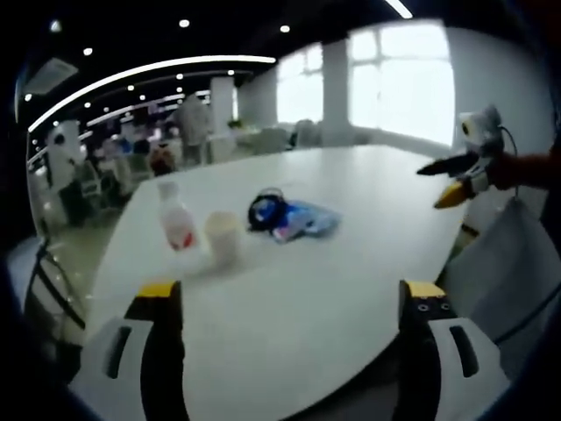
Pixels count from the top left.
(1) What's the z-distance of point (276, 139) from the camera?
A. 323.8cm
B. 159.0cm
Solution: B
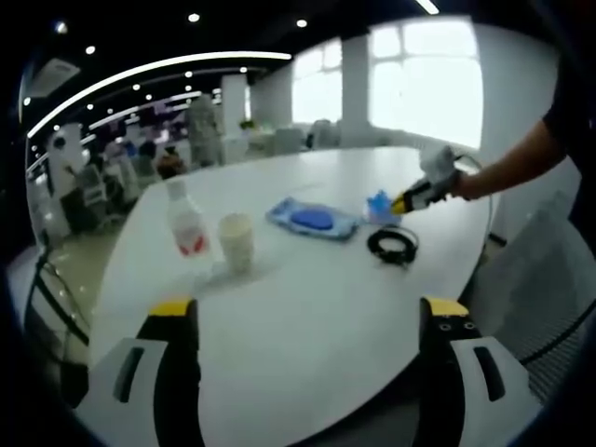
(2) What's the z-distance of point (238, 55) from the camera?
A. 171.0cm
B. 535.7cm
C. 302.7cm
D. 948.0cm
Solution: C
